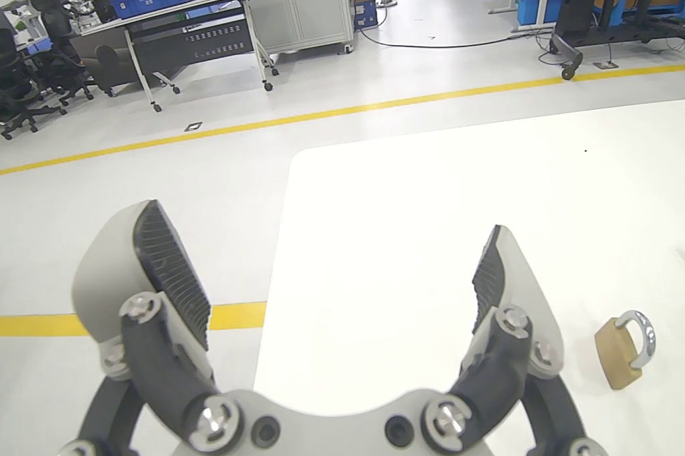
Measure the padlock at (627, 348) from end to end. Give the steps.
Physical size ≈ 4.2 cm
Opposite edges: (614, 318), (640, 377)
Apparent size = √((640 − 614)² + (377 − 318)²) = 64 px
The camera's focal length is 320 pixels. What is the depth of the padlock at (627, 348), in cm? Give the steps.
Distance from the camera = focal length × physical size ÷ apparent size = 320 × 4.2 ÷ 64 = 21.0 cm
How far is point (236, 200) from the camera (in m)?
1.66
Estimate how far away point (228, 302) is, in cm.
122.1
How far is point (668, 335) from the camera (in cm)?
24.2
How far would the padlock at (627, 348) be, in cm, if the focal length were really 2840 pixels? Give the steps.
Distance from the camera = focal length × physical size ÷ apparent size = 2840 × 4.2 ÷ 64 = 186.4 cm
